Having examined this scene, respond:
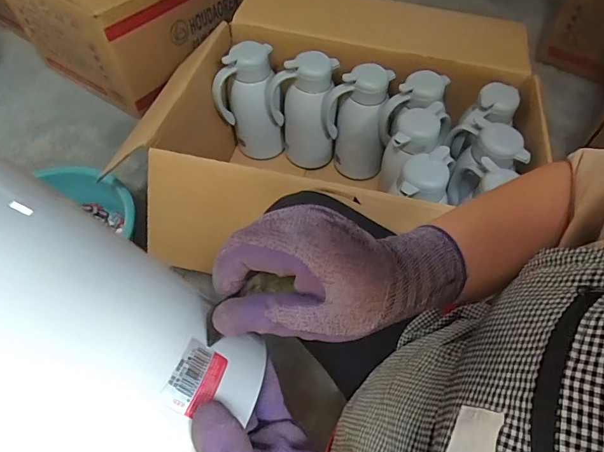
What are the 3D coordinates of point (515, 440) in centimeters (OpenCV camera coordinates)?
(10.4, 10.5, 19.3)

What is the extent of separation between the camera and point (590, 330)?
18.8 centimetres

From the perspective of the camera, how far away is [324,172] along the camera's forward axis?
44.30 inches

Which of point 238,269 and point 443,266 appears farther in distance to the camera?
point 443,266

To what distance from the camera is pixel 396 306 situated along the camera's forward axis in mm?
261

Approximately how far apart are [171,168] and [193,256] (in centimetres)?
17.8

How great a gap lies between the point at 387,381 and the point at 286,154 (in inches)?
32.22

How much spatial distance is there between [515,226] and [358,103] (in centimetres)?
68.7

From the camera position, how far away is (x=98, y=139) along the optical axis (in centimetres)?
123.7

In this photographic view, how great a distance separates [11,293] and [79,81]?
1282mm

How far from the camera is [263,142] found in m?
1.105

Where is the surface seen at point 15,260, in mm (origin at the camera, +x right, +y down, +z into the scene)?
(-140, 17, 217)

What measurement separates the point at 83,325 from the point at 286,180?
51.4cm

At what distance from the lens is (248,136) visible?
3.603 ft

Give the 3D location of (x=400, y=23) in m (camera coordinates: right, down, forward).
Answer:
(0.237, -0.487, 0.956)

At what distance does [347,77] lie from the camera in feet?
2.971

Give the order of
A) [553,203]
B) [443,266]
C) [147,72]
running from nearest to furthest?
[443,266] → [553,203] → [147,72]

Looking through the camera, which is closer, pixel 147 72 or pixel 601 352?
pixel 601 352

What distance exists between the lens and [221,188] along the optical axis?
0.723 meters

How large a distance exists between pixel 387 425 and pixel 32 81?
5.339ft

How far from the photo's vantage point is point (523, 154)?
0.789 meters

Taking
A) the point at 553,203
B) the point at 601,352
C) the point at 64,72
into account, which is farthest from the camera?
the point at 64,72
